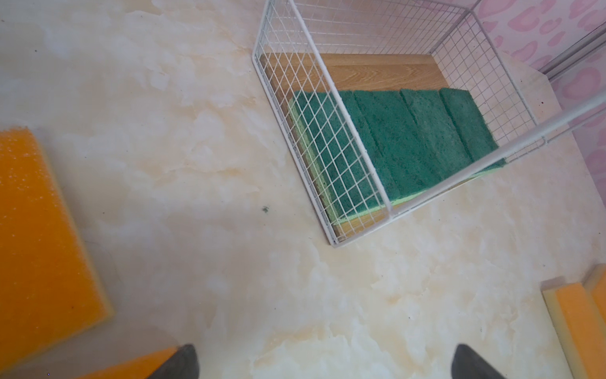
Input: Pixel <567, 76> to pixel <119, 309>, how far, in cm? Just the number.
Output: 98.1
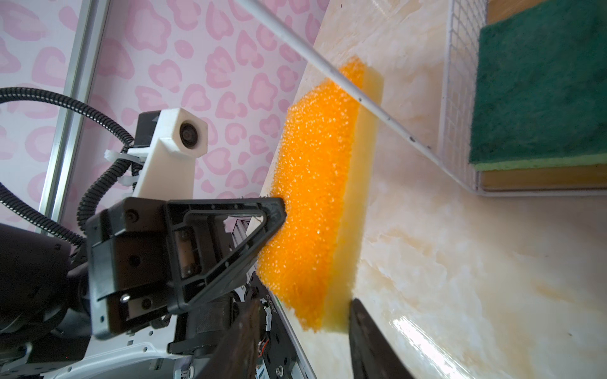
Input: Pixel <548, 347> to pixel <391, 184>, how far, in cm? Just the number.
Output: 16.7
